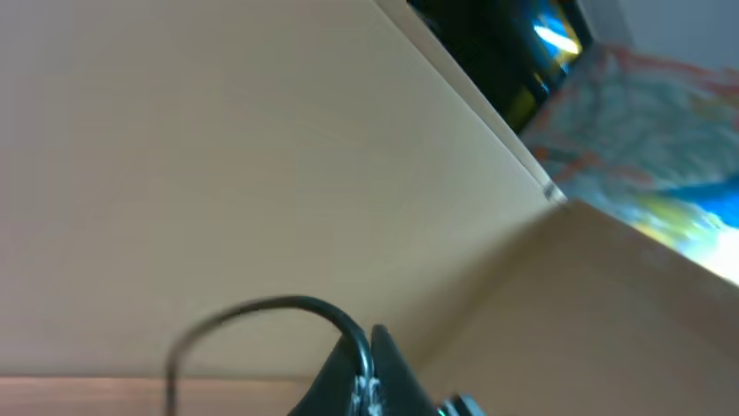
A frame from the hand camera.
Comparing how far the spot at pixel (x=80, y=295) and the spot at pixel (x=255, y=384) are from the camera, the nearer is the spot at pixel (x=80, y=295).
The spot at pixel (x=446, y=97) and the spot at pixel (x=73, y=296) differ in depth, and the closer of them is the spot at pixel (x=73, y=296).
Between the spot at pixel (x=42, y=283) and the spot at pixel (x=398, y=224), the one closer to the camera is the spot at pixel (x=42, y=283).
